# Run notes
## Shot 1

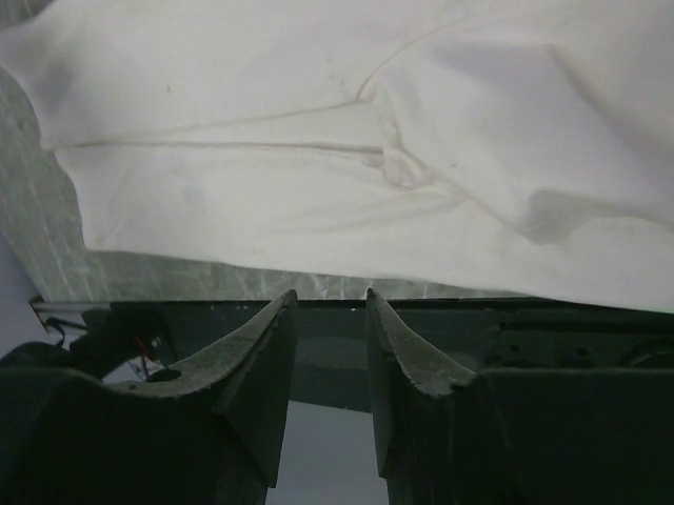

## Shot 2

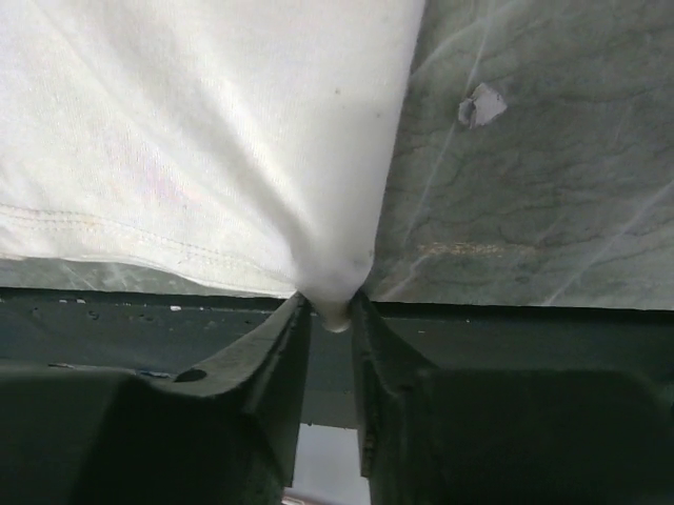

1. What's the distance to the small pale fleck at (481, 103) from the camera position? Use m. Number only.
0.087
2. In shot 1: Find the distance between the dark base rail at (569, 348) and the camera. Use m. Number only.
0.263
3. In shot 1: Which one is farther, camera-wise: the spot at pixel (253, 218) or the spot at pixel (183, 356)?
spot at pixel (183, 356)
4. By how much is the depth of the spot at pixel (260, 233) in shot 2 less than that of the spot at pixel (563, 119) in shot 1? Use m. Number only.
0.089
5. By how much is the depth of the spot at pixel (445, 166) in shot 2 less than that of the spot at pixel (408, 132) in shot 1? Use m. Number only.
0.151
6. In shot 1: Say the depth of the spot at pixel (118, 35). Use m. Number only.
0.333
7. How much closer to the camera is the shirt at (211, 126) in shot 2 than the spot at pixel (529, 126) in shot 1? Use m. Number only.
0.120
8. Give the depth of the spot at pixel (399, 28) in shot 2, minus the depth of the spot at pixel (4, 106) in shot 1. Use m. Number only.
-0.388
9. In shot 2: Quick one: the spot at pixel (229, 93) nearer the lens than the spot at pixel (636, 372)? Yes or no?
Yes.
